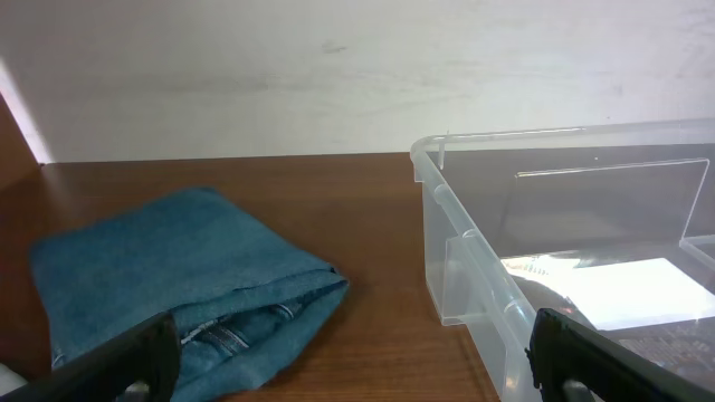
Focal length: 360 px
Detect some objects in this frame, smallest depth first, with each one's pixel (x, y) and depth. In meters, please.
folded blue denim cloth: [245, 302], 0.268 m
white object: [652, 292], 0.326 m
clear plastic bin: [611, 228], 0.367 m

